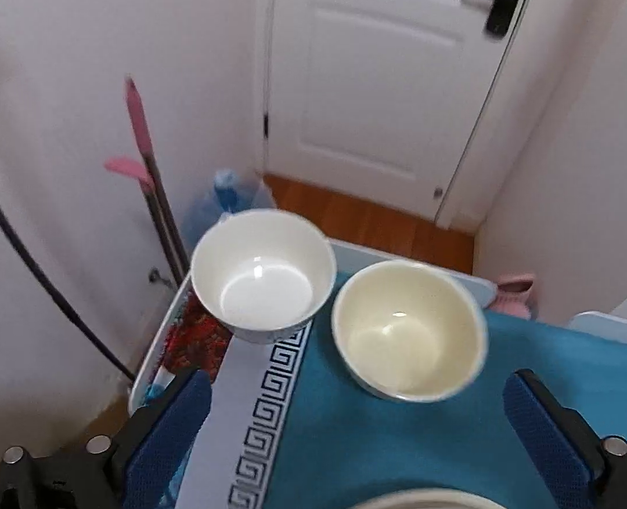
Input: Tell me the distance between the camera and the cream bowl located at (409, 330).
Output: 28.0 cm.
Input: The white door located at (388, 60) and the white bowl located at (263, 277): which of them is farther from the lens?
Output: The white door.
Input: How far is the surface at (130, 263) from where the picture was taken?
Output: 87.4 cm.
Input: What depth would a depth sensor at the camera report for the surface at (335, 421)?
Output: 24.2 cm.
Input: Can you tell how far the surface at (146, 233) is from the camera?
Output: 90.7 cm.
